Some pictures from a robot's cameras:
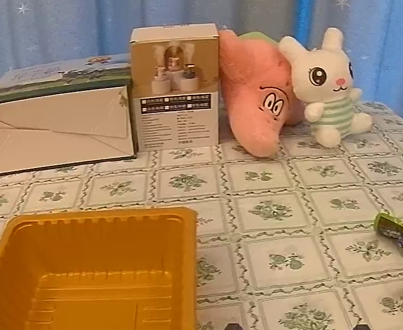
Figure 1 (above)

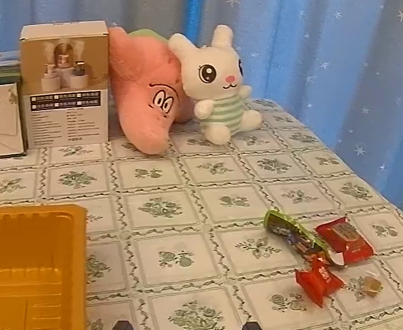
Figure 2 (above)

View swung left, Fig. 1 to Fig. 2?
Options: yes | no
no
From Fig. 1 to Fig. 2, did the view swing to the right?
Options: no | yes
yes
